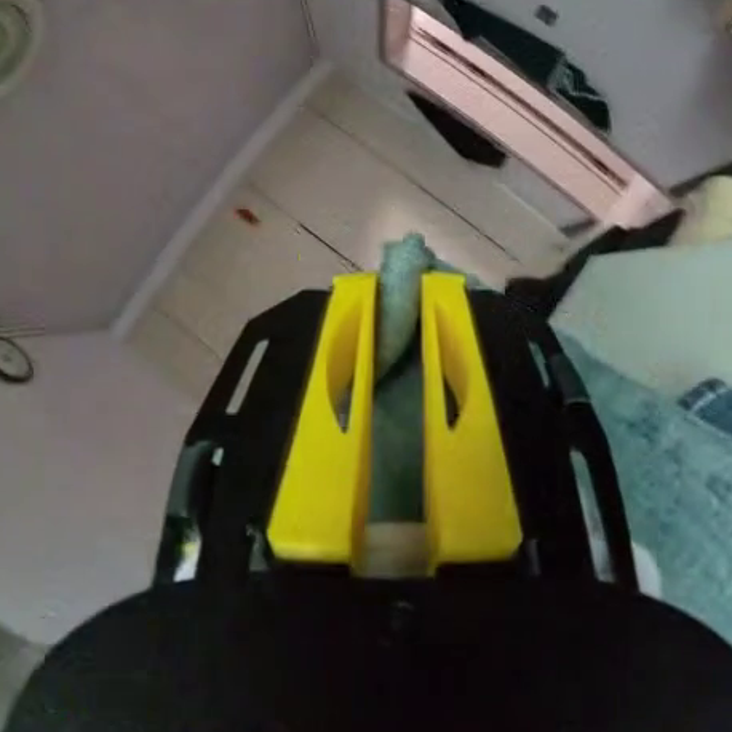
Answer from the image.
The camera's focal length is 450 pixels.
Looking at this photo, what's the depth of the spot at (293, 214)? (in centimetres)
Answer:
369 cm
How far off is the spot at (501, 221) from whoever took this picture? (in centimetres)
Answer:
357 cm
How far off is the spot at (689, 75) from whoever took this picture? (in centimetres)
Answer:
139 cm
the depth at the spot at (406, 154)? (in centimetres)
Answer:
354 cm
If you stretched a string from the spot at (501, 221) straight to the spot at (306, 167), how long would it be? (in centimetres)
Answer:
176 cm
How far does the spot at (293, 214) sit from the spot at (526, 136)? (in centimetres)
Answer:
203 cm
